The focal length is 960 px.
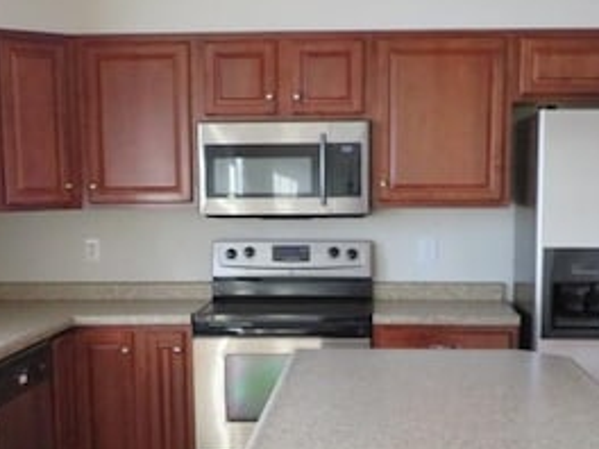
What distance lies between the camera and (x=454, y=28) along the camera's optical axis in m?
4.21

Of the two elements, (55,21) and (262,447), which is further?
(55,21)

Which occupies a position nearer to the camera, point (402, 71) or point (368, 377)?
point (368, 377)

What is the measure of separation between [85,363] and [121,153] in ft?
3.12

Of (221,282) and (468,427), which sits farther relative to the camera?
(221,282)

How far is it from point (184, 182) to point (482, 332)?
1460 millimetres

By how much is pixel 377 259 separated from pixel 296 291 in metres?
0.41

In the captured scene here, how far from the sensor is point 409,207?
430 centimetres

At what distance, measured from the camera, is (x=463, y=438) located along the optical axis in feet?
6.51

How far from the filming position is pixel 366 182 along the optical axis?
419cm

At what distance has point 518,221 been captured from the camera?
4219 millimetres

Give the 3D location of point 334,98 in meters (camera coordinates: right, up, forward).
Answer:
(0.15, 0.53, 4.24)

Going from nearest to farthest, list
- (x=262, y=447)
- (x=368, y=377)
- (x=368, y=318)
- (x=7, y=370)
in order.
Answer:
(x=262, y=447)
(x=368, y=377)
(x=7, y=370)
(x=368, y=318)

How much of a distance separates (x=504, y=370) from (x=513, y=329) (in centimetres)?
120

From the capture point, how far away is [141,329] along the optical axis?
406 cm

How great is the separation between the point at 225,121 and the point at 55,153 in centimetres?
76

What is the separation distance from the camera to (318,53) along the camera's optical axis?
425 cm

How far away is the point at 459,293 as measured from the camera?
4466 mm

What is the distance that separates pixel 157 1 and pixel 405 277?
5.43 feet

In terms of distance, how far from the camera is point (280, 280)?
4.48m

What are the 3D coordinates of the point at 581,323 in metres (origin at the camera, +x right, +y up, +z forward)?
(1.12, -0.39, 3.74)

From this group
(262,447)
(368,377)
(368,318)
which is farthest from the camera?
(368,318)

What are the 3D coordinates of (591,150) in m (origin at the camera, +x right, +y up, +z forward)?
(1.11, 0.27, 3.70)
